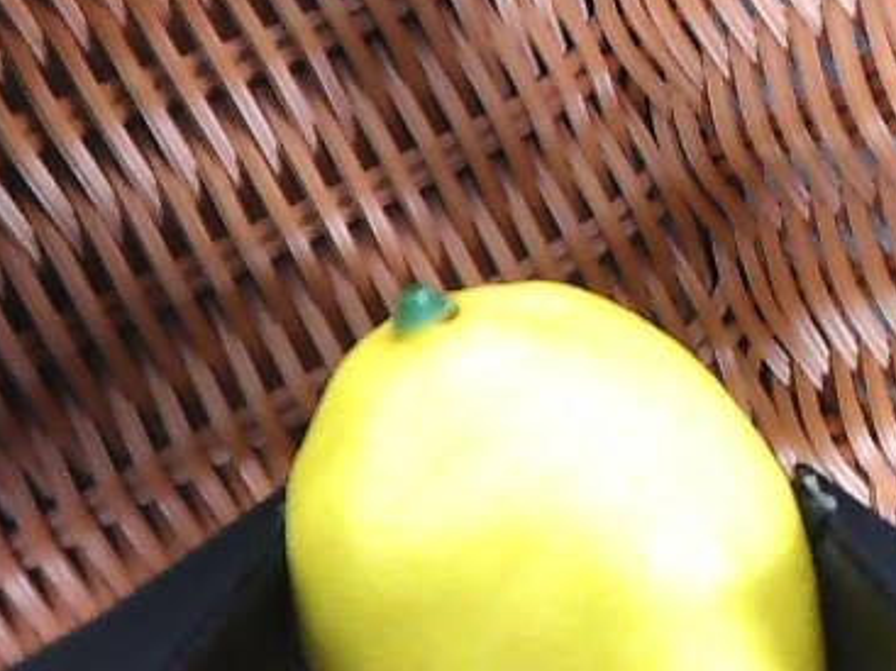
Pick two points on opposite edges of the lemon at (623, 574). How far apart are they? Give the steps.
Physical size ~ 5.1 cm
Endpoints: (294, 574), (811, 574)
Size in the image = 811 - 294 = 517 px
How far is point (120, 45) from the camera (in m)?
0.15
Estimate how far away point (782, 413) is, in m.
0.16
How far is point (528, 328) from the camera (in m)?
0.11
